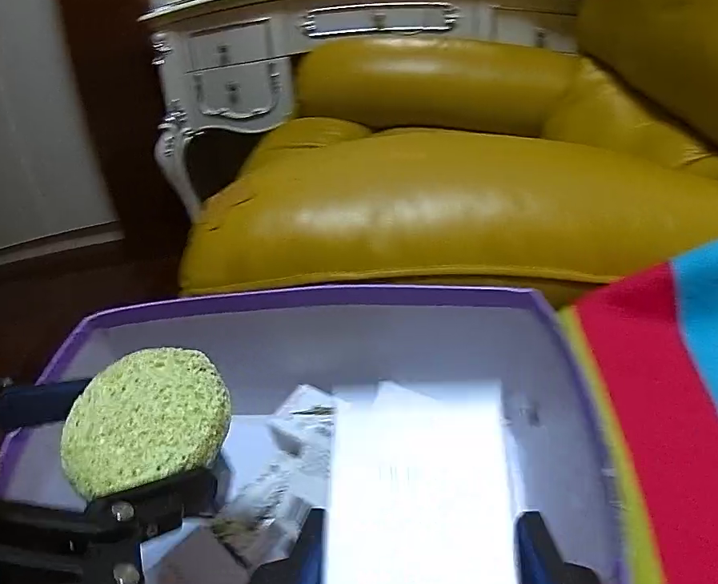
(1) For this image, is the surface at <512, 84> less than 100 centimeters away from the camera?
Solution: yes
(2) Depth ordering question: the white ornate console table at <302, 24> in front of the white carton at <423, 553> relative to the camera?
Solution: no
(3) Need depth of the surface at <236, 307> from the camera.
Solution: about 26.1 centimeters
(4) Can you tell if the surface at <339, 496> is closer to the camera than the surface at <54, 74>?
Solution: yes
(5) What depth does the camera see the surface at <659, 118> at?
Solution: about 56.1 centimeters
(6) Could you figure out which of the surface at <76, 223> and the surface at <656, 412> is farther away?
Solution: the surface at <76, 223>
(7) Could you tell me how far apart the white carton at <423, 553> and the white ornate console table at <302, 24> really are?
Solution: about 112.3 centimeters
